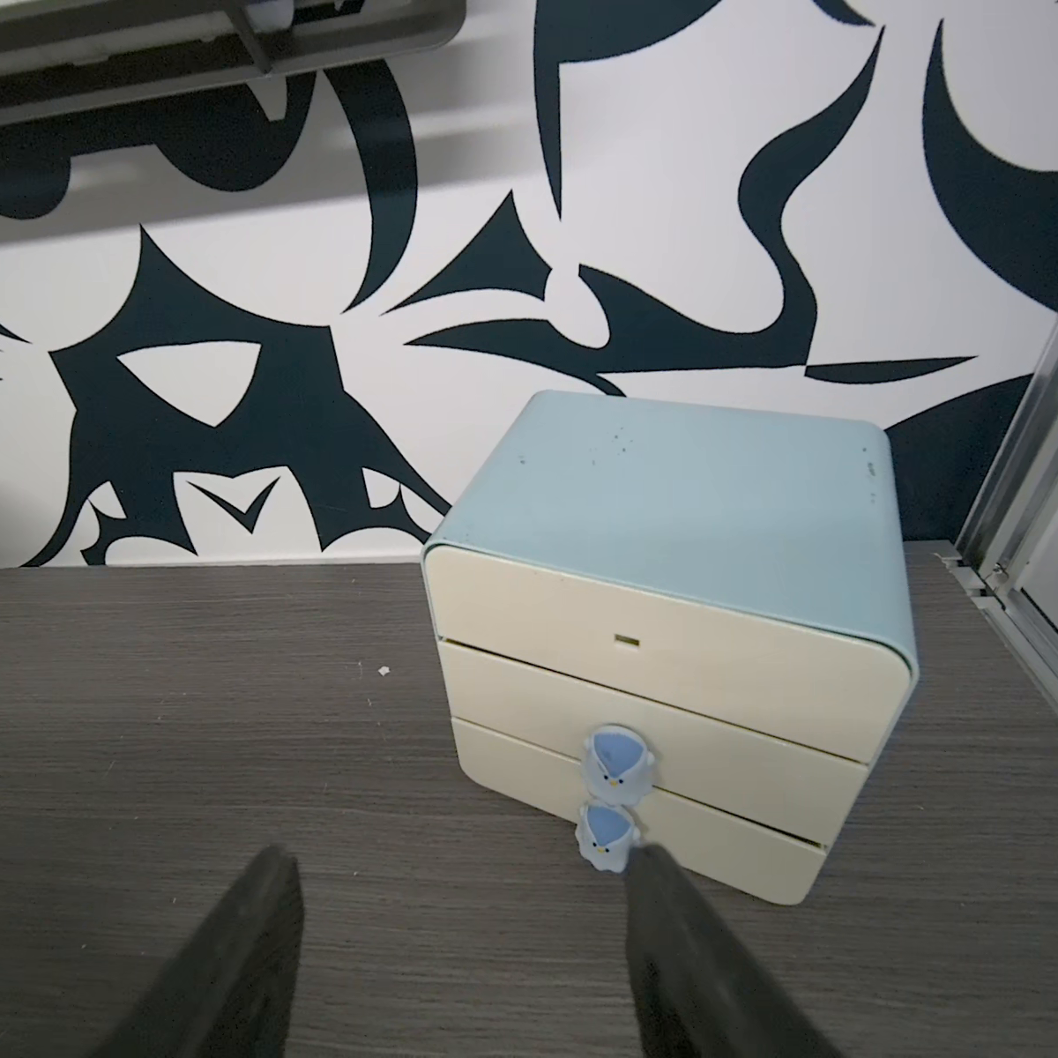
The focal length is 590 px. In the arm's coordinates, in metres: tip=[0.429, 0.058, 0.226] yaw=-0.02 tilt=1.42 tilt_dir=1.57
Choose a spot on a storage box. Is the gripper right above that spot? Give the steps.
Storage box: at (665, 553)
Going straight down, the gripper lands: below the image
Gap right in the image ≈ 0.065 m
Gap up in the image ≈ 0.126 m
Image right, in the arm's axes = (cos(yaw), sin(yaw)) = (cos(-0.02), sin(-0.02)) = (1.000, -0.020)
Image up, in the arm's axes = (-sin(yaw), cos(yaw)) = (0.020, 1.000)
Move = gap right × image right + gap up × image up = 0.065 × (1.000, -0.020) + 0.126 × (0.020, 1.000) = (0.068, 0.125) m
Goal = tip + move = (0.429, 0.058) + (0.068, 0.125) = (0.497, 0.183) m
Distance to move = √(0.068² + 0.125²) = 0.142 m
Lined up (within 0.02 m)? 0.142 ≥ 0.02, so no
